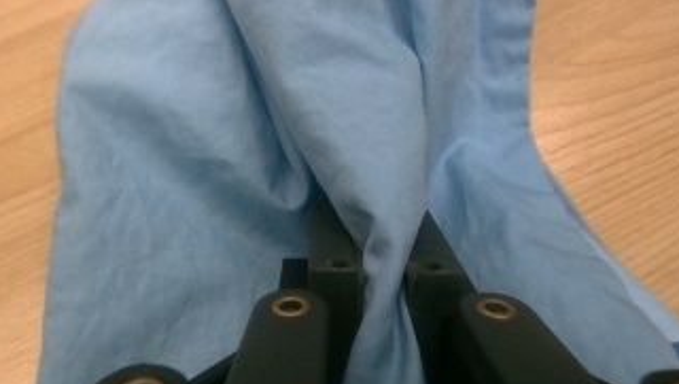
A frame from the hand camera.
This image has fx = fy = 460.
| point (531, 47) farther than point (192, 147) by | 0.051 meters. |
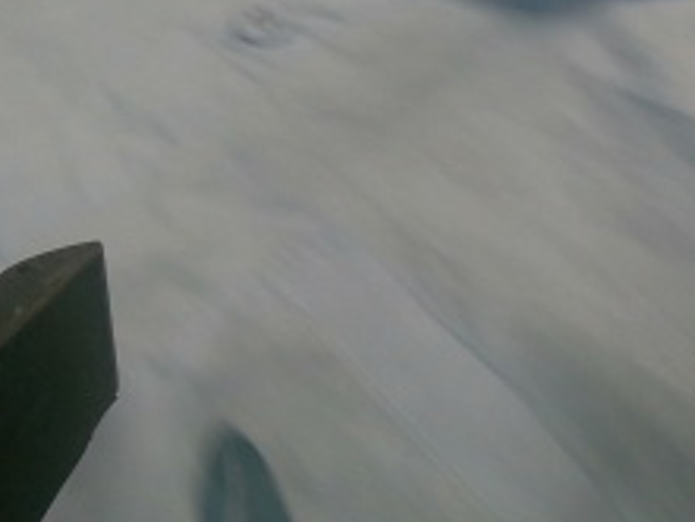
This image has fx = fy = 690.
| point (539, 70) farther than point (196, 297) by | 0.021 meters. |
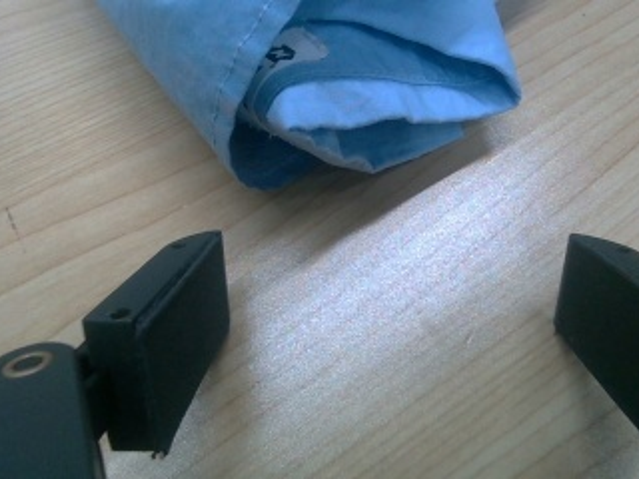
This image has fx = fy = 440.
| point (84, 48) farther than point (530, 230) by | 0.044 meters. |
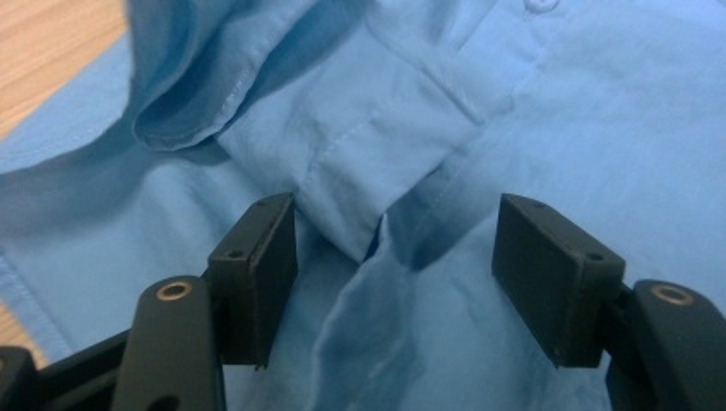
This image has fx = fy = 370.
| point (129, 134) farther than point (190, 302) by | 0.063 meters. |
